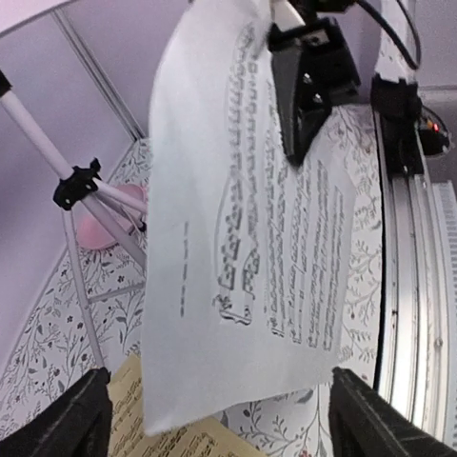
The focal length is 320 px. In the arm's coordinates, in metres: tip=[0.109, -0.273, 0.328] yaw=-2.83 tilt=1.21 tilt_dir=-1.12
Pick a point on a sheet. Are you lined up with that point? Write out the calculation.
Sheet: at (206, 438)
Spot straight below the gripper: (314, 438)
Gap right in the picture ≈ -0.141 m
Gap up in the picture ≈ 0.012 m
Picture right, in the arm's axes = (cos(yaw), sin(yaw)) = (cos(-2.83), sin(-2.83)) = (-0.952, -0.307)
Picture up, in the arm's axes = (-sin(yaw), cos(yaw)) = (0.307, -0.952)
Move = gap right × picture right + gap up × picture up = -0.141 × (-0.952, -0.307) + 0.012 × (0.307, -0.952) = (0.138, 0.032) m
Target = tip + move = (0.109, -0.273) + (0.138, 0.032) = (0.247, -0.241) m
Distance to move = √(0.138² + 0.032²) = 0.142 m
Lined up (within 0.02 m)? 0.142 ≥ 0.02, so no
